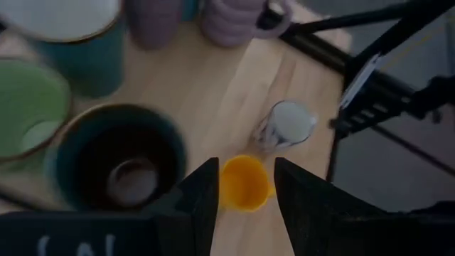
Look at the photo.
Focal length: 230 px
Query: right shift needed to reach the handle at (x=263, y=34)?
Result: yep
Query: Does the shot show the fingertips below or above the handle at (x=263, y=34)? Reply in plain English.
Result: In the shot, the fingertips are below the handle at (x=263, y=34).
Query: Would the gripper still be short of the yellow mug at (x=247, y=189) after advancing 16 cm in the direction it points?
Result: yep
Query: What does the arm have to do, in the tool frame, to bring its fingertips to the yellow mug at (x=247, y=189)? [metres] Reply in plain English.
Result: Measured from the fingertips in the gripper frame, the yellow mug at (x=247, y=189) lies 0.02 m right, 0.20 m down and 0.28 m forward.
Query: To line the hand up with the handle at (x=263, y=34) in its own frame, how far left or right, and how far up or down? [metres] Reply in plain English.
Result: Aligning the claw with the handle at (x=263, y=34) in the tool frame takes 0.05 m right and 0.07 m up.
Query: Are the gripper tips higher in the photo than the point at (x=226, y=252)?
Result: Yep.
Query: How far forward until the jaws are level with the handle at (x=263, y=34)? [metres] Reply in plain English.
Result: The handle at (x=263, y=34) lies ahead of the gripper tips, along the gripper axis, by 0.31 m.
